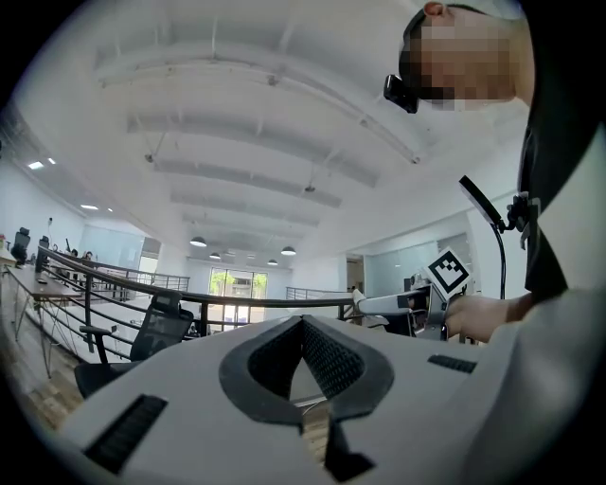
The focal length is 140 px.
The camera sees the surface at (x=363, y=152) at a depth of 255 centimetres.
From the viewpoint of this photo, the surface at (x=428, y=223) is 217 centimetres away.
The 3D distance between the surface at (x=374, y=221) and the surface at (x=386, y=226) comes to 41 centimetres.
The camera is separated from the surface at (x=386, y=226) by 303 centimetres.
